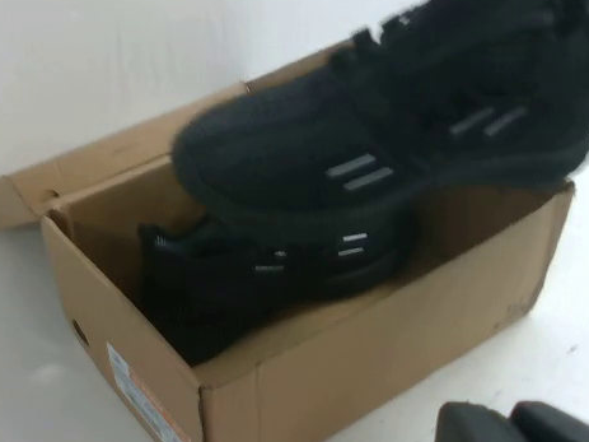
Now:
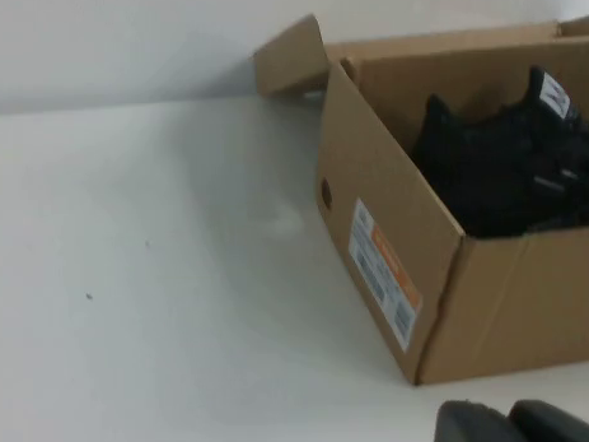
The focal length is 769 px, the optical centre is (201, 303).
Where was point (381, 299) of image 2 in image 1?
[158, 433]
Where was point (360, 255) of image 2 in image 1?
[128, 392]
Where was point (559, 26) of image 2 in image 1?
[246, 85]
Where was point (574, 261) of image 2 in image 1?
[304, 369]
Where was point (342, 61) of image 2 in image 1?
[50, 213]
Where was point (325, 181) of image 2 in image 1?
[74, 321]
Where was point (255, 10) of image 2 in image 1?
out of view
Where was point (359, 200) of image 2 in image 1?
[109, 344]
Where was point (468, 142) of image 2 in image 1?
[189, 259]
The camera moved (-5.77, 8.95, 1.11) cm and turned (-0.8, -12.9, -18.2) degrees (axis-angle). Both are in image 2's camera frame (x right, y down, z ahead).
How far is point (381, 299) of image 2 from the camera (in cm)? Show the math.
Same point in image 1: (158, 433)
Lens distortion: small
Without the rotation = (158, 433) rotated by (0.8, 12.9, 18.2) degrees = (292, 430)
Disparity in y = 430 − 299 = 131 px
Pixels from centre = 430 − 303 = 127 px
Depth = (focal length × move down − pixels from centre × move ahead) / disparity = (769 × 8.95 − 127 × 1.11) / 131 = (6882.55 − 140.97) / 131 = 6741.58 / 131 = 51.5 cm
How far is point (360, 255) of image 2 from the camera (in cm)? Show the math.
Same point in image 1: (128, 392)
Lens distortion: small
Without the rotation = (128, 392) rotated by (0.8, 12.9, 18.2) degrees = (276, 381)
Disparity in y = 381 − 255 = 126 px
Pixels from centre = 381 − 303 = 78 px
Depth = (focal length × move down − pixels from centre × move ahead) / disparity = (769 × 8.95 − 78 × 1.11) / 126 = (6882.55 − 86.58) / 126 = 6795.97 / 126 = 53.9 cm
